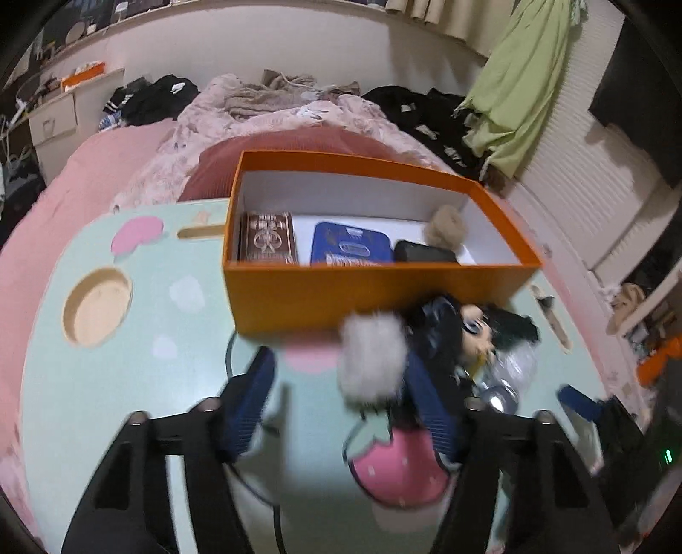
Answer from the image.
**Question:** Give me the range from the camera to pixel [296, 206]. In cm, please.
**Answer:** 24 centimeters

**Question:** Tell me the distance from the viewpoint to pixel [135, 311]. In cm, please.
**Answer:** 15 centimeters

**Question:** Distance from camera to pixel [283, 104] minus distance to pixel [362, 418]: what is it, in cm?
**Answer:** 65 centimeters

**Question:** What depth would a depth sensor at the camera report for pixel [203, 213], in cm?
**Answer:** 22 centimeters

